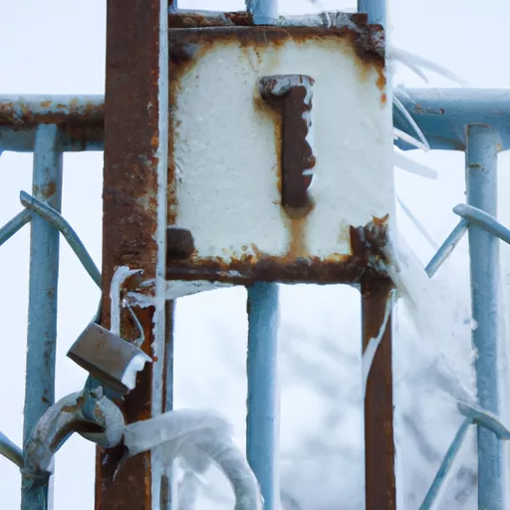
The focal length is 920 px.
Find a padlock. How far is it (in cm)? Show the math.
Position in the image: (109, 358)
Endpoints: (78, 338), (135, 376)
Size in pixels = √((135 - 78)² + (376 - 338)²) = 69 px
True size ≈ 4.7 cm
Distance = focal length × true size / size in pixels = 920 × 4.7 / 69 = 62.7 cm
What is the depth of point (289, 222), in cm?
70.6
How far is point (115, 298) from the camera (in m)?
0.663
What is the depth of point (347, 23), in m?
0.712
